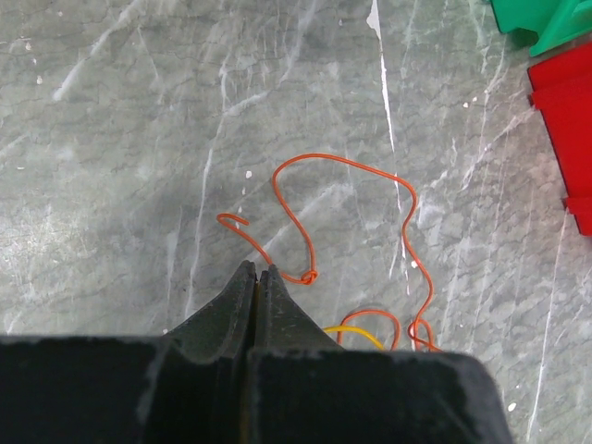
Input: Find the distance between the spot at pixel [228, 26] and the camera. (Unit: cm) Format: JSON
Output: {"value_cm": 22.2}
Input: Find the distance between the spot at pixel [510, 228] and the camera. (Unit: cm) Format: JSON
Output: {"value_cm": 30.8}
Input: Find the distance between the spot at pixel [366, 279] and the camera. (Unit: cm) Format: JSON
Output: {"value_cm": 25.5}
Input: Find the distance between the spot at pixel [258, 98] and the camera. (Unit: cm) Format: JSON
Output: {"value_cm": 22.8}
